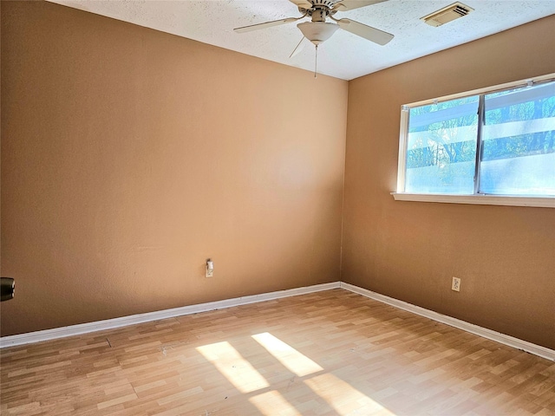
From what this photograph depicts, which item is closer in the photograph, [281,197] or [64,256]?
[64,256]

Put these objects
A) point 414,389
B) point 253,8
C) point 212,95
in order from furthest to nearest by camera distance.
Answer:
point 212,95 → point 253,8 → point 414,389

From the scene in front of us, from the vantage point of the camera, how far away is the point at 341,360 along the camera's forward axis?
7.65 ft

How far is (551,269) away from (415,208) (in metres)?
1.15

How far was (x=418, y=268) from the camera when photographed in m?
3.29

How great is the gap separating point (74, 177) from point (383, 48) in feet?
8.89

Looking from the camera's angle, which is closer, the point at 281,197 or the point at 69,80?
the point at 69,80

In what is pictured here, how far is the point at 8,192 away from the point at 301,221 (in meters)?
2.51

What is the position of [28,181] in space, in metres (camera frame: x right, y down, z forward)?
(-1.71, -0.18, 2.41)

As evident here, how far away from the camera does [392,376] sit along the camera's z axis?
2143 millimetres

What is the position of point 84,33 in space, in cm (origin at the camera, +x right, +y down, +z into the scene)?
(-140, -126, 255)

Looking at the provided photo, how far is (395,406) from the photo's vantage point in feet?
6.08

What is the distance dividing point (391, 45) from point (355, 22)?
1.20 meters

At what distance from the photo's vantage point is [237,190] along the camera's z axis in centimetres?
332

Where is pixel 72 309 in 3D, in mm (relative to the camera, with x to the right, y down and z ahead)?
(-1519, 755, 2607)

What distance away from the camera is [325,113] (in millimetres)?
3877

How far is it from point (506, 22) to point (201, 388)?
3.17 meters

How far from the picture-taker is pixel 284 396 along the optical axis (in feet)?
6.31

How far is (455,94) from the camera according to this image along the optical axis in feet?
9.80

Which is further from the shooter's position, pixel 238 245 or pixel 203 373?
pixel 238 245

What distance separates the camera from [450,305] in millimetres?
3020

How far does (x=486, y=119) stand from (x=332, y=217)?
1.80 metres

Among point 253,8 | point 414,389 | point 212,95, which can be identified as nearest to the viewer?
point 414,389
